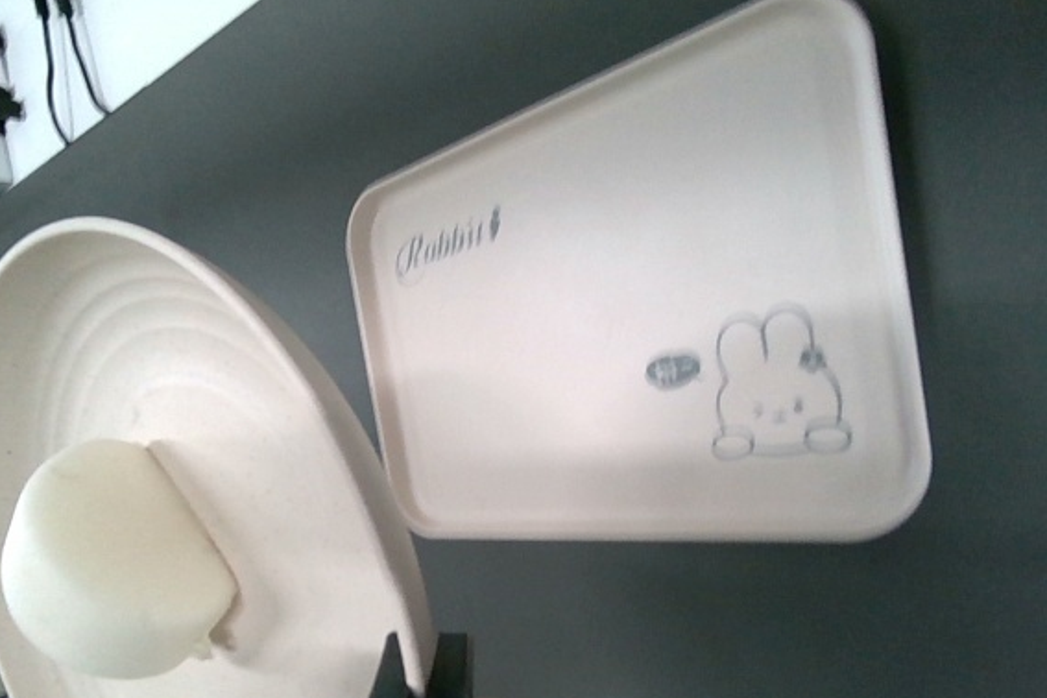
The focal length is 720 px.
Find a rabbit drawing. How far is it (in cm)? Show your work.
Pixel: (774, 390)
Opposite edges: (772, 310), (782, 456)
Size in pixels = sqrt((782 - 772)**2 + (456 - 310)**2) = 146 px
Real size ~ 6.3 cm
Distance = focal length * real size / size in pixels = 720 * 6.3 / 146 = 31.1 cm
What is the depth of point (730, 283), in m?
0.314
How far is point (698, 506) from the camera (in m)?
0.339
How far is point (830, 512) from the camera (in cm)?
30.1
